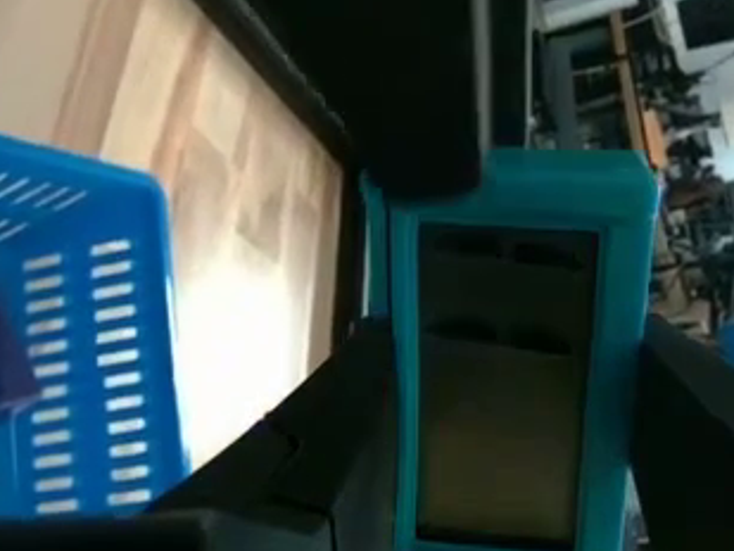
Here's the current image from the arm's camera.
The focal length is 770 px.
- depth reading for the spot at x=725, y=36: 12.3 ft.
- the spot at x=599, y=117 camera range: 11.8 ft.
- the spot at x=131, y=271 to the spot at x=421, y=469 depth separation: 0.5 ft.
